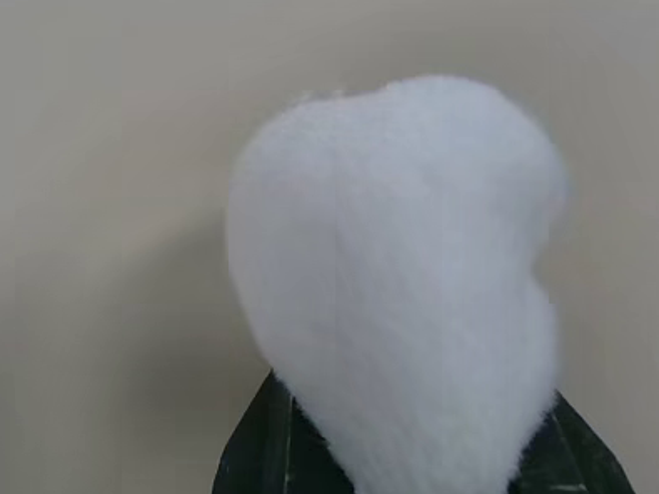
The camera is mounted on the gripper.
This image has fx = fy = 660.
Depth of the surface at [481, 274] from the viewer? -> Estimated at 6.4 cm.
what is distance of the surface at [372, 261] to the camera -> That's 6.1 cm.
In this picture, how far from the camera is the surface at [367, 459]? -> Its depth is about 6.2 cm.
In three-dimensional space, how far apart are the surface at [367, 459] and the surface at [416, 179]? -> Just about 2.7 cm.
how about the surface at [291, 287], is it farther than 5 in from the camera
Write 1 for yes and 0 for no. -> 0
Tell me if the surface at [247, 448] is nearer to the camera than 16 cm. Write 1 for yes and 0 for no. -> 1
